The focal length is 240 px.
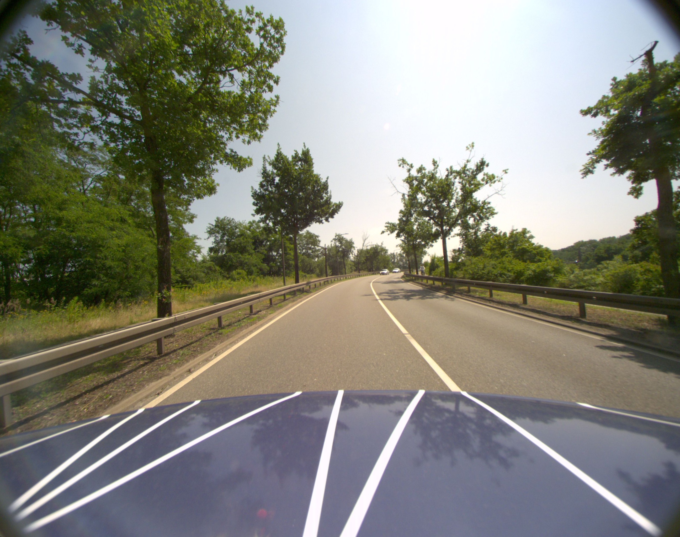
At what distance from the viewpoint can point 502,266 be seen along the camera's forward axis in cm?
1680

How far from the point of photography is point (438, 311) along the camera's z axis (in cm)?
872

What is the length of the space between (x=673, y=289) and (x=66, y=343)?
1394 centimetres

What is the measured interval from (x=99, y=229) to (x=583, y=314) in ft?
64.8

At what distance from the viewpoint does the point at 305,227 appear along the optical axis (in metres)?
17.7

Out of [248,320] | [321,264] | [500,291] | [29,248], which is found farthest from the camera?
[321,264]

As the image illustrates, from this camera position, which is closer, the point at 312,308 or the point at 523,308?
the point at 523,308

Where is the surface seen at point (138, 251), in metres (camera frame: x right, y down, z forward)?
(-11.65, -1.14, 13.74)

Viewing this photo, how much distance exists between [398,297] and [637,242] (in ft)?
41.6

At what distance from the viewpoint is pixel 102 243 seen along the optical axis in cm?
1266

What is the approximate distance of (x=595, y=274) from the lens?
33.3ft

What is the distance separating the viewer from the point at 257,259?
36628 mm

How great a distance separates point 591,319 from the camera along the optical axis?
20.9 ft

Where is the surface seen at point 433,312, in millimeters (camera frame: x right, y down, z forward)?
(3326, 1493, 8621)

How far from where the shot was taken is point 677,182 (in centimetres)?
504

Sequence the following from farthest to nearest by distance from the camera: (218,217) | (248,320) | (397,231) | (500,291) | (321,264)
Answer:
(321,264), (218,217), (397,231), (500,291), (248,320)

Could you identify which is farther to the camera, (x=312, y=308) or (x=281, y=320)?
(x=312, y=308)

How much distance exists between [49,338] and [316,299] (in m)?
9.46

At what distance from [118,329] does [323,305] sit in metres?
7.10

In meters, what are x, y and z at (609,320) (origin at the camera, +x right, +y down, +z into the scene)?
(6.93, 1.27, 6.17)

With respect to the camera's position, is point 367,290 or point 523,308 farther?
point 367,290

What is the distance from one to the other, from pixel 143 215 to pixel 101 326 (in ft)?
54.4

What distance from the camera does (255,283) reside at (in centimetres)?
2401
